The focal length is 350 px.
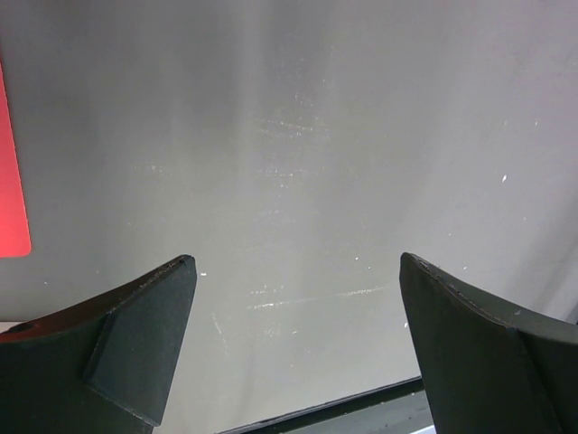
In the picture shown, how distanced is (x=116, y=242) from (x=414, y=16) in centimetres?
22.7

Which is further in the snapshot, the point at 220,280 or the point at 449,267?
the point at 449,267

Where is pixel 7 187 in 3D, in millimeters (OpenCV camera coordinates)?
(-147, -15, 179)

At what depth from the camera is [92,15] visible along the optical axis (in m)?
0.156

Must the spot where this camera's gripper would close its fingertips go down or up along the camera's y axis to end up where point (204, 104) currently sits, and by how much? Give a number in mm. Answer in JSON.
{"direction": "up", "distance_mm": 81}

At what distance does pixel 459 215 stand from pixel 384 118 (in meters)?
0.142

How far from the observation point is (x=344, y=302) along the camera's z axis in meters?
0.333

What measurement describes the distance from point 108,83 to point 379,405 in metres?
0.492

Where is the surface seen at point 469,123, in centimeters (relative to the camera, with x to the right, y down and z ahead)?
(13.5, -7.2, 26.9)

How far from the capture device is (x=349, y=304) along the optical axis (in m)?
0.338

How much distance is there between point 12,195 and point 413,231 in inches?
11.30

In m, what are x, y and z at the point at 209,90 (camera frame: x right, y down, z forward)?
(-0.046, -0.069, 0.190)

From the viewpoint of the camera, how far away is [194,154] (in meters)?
0.206

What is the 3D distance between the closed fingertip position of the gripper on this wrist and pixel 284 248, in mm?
121

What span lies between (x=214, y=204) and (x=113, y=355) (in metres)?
0.150

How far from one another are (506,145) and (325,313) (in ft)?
0.710

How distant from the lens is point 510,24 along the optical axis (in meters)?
0.236

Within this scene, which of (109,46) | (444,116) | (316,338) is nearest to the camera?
(109,46)

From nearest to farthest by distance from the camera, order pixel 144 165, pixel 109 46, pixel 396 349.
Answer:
pixel 109 46, pixel 144 165, pixel 396 349

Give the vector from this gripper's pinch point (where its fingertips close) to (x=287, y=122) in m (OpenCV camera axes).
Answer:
(-0.005, -0.077, 0.067)

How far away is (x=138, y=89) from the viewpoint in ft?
0.583

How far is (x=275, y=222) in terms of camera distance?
254mm

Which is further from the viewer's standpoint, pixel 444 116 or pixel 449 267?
pixel 449 267

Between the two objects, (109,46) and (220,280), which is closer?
(109,46)

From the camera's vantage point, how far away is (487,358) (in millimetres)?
80

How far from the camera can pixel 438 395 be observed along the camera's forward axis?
0.352ft

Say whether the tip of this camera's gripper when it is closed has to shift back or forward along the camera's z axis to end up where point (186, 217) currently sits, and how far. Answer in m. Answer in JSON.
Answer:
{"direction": "forward", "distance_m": 0.077}
